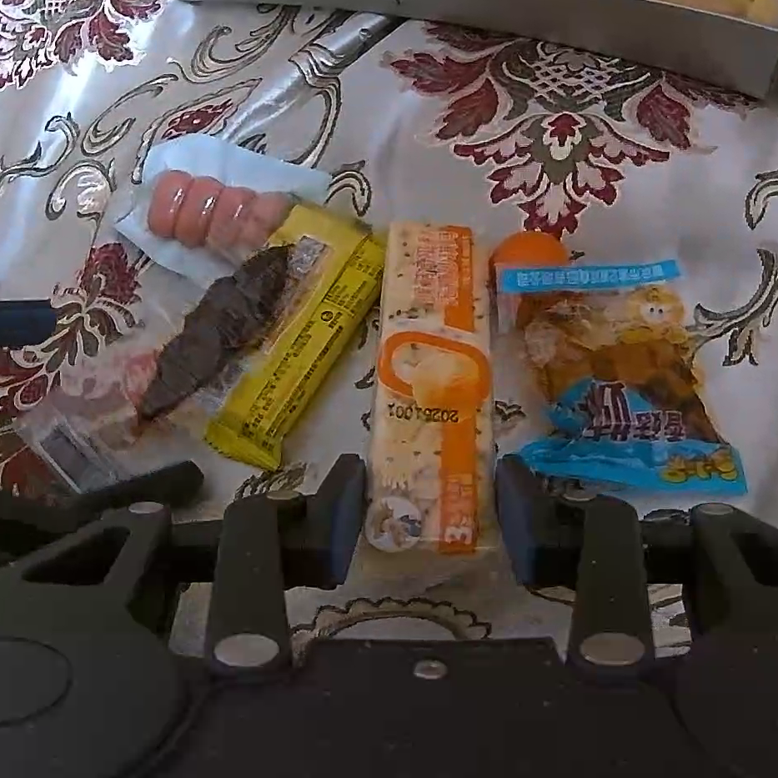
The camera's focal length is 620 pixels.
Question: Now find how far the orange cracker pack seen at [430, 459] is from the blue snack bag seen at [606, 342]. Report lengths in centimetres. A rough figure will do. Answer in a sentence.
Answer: The actual distance between the blue snack bag seen at [606, 342] and the orange cracker pack seen at [430, 459] is close to 9 centimeters.

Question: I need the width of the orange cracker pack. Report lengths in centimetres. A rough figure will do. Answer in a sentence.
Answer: Edge to edge, the orange cracker pack spans 3 centimeters.

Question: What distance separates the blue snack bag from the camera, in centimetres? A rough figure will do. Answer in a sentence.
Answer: Along the camera's viewing axis, the blue snack bag is 20 centimeters out.

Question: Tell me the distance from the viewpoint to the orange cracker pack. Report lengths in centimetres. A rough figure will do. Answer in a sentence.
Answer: Relative to the camera, the orange cracker pack sits at a depth of 14 centimeters.

